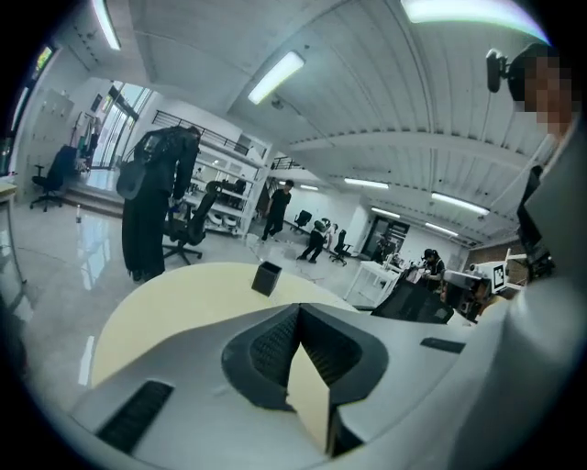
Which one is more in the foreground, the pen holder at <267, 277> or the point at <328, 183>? the pen holder at <267, 277>
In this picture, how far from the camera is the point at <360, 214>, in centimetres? 469.5 cm
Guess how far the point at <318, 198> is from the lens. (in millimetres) 5282 mm
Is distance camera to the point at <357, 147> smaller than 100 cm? no
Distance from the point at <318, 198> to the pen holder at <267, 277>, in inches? 199.5 in
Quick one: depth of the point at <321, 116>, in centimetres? 198.6 cm
